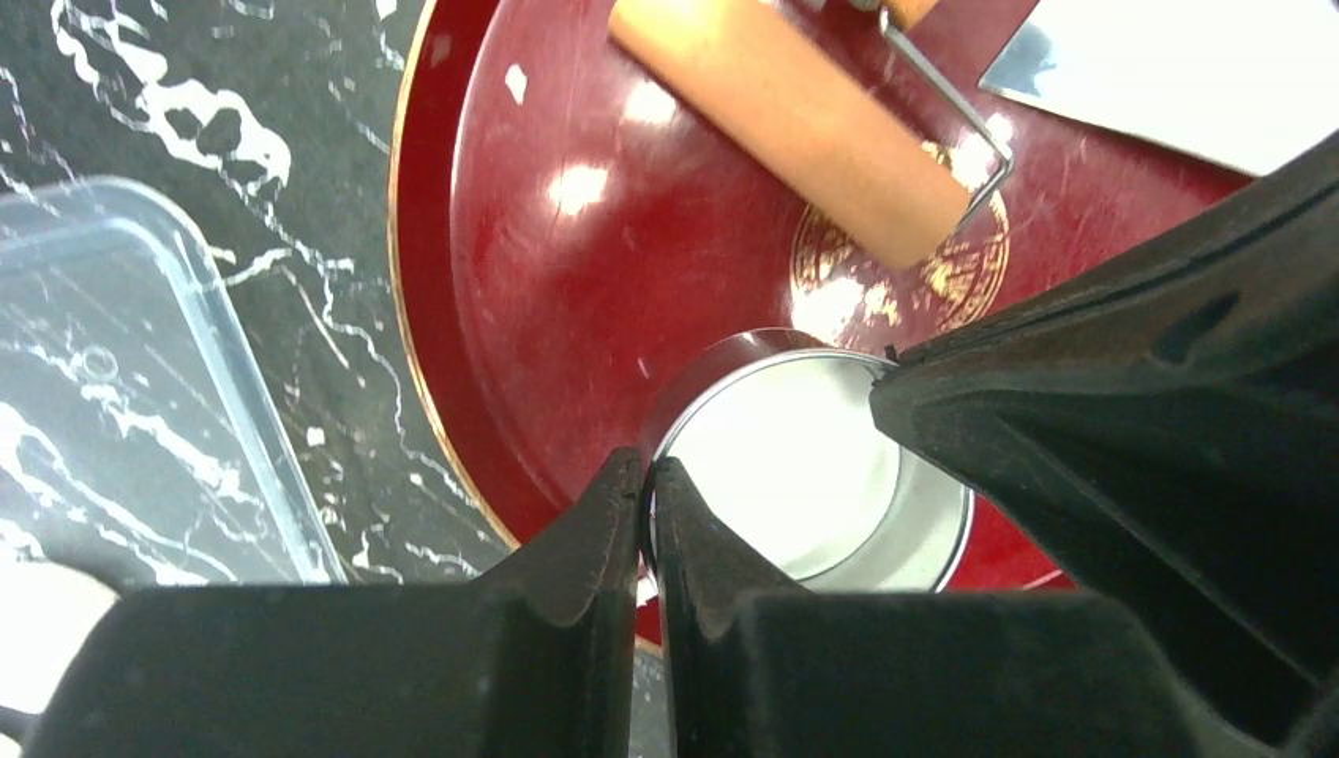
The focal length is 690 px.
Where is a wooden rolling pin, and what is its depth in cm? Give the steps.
Position in the image: (722, 48)
Edge pixels: (753, 154), (831, 60)
Span in the image = sqrt((831 - 753)**2 + (154 - 60)**2) = 122 px
Actual span ~ 3.0 cm
Distance from the camera = focal length * actual span / span in the image = 690 * 3.0 / 122 = 17.0 cm
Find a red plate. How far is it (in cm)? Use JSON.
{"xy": [602, 243], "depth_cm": 21.1}
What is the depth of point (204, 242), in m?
0.19
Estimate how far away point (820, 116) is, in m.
0.17
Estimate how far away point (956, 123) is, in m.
0.20
